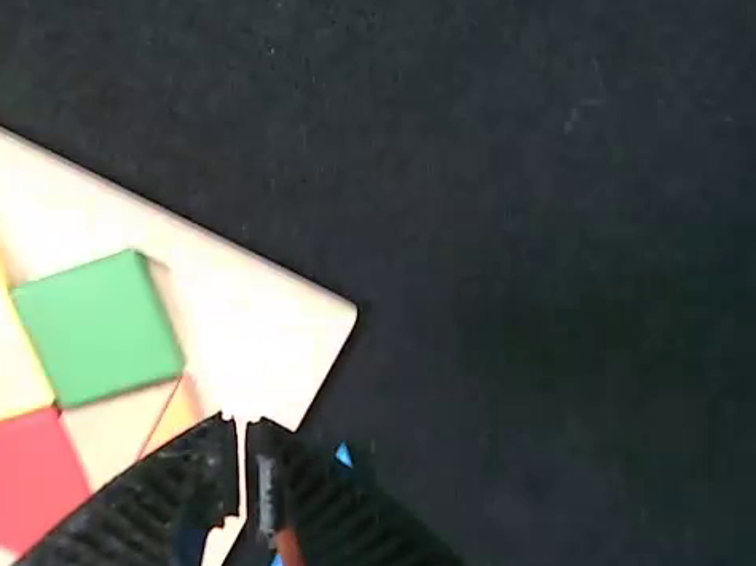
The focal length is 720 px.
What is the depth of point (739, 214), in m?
0.194
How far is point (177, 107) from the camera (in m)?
0.186
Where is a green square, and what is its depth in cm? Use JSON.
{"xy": [96, 319], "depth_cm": 19.8}
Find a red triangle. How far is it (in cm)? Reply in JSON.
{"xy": [0, 482], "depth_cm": 21.3}
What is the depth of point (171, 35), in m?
0.180
